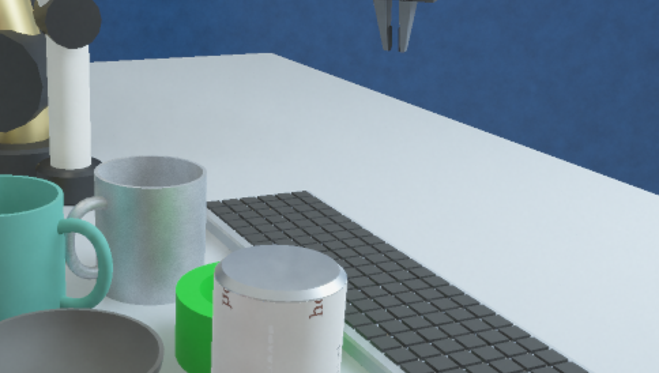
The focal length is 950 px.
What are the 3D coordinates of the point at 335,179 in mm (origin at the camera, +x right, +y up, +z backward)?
(7, 8, -1059)

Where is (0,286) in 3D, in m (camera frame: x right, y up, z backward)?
(-0.216, -0.066, -0.611)

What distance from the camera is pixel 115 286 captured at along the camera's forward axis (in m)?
0.720

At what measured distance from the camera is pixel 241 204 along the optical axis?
2.968 ft

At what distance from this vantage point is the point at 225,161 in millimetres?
1099

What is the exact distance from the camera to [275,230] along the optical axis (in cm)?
84.6

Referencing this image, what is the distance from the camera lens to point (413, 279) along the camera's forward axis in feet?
2.493

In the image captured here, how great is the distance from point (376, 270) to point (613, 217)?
1.101 feet

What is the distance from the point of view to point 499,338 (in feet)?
2.203

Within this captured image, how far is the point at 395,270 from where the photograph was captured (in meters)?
0.777

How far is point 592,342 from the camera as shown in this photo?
0.715m
